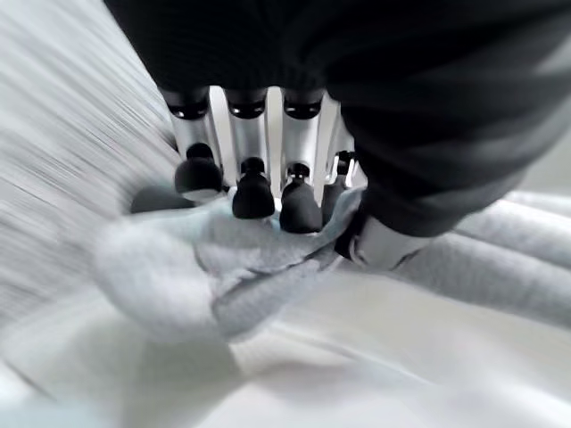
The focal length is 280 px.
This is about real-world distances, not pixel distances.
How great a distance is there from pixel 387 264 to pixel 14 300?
64.8cm

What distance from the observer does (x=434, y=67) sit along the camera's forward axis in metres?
0.041

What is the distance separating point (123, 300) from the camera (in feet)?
0.338

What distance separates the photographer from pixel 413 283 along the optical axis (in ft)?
0.365

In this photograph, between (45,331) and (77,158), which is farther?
(77,158)

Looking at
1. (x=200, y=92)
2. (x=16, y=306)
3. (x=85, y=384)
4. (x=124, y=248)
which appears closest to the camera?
(x=200, y=92)

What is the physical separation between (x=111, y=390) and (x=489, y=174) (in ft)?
0.879

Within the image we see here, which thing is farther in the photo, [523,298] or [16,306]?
[16,306]

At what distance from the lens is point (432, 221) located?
0.220 ft

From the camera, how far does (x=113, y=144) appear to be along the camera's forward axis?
729 millimetres

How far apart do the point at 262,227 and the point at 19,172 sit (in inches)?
27.63

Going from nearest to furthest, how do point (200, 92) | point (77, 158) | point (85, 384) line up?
1. point (200, 92)
2. point (85, 384)
3. point (77, 158)

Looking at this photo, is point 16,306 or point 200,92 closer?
point 200,92

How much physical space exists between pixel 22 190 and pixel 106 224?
15.6cm

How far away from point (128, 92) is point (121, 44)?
0.187 meters

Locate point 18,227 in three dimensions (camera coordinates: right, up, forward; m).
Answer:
(-0.506, 0.005, 0.518)

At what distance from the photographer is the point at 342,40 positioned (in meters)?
0.043

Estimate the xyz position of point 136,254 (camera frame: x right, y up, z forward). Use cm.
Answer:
(-5.9, -0.9, 10.8)

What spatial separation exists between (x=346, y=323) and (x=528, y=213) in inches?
6.30

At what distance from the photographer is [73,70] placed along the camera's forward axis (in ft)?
2.333

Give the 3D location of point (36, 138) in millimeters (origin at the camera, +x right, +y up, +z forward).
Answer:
(-541, 195, 592)

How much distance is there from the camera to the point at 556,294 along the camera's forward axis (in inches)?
4.63

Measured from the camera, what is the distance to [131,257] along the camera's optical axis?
0.108m
